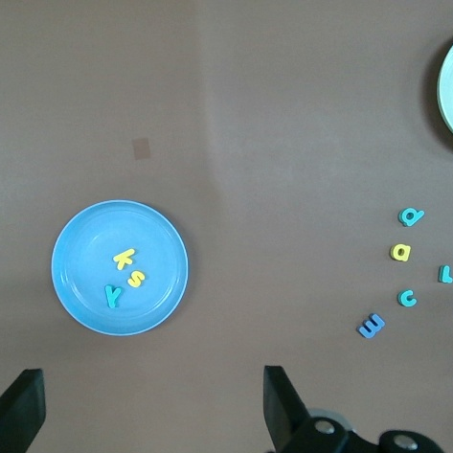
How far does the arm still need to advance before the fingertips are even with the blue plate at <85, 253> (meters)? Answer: 0.390
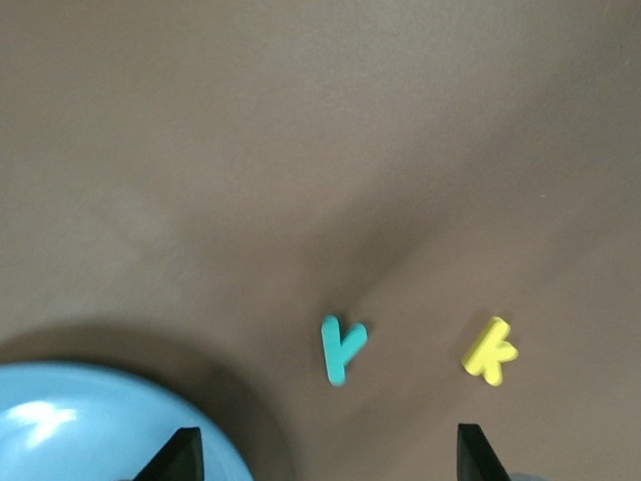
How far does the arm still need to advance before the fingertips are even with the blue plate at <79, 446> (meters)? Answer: 0.056
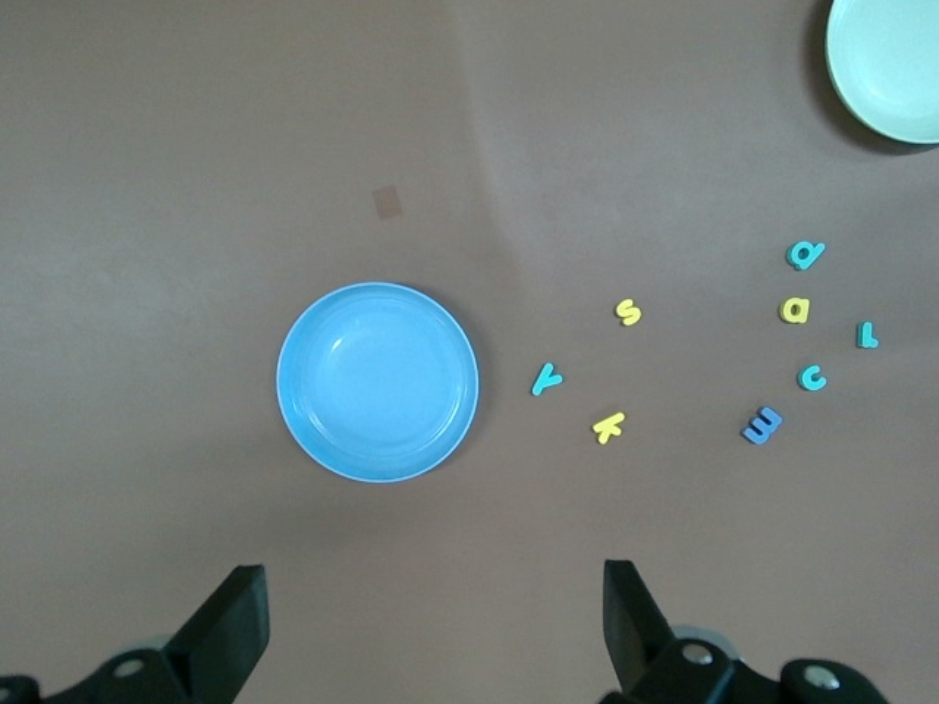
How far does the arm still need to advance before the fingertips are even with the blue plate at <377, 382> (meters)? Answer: 0.412
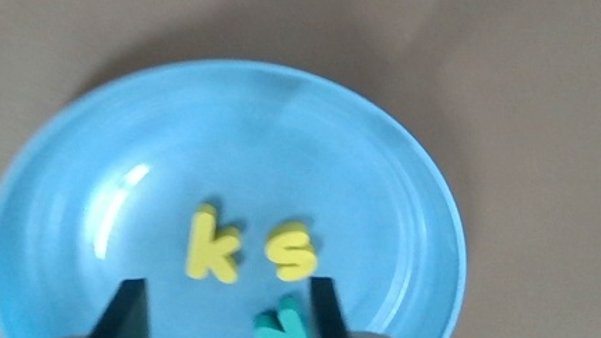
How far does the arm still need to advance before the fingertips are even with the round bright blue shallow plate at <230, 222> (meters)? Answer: 0.070
